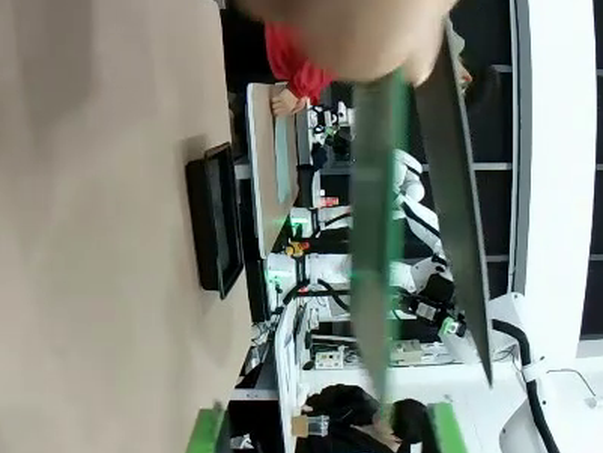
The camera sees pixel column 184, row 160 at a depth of 635 mm.
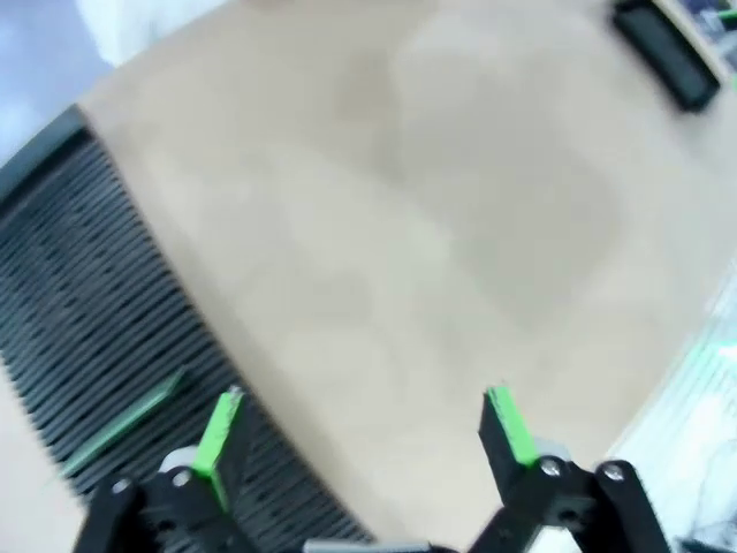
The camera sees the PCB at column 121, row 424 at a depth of 259 mm.
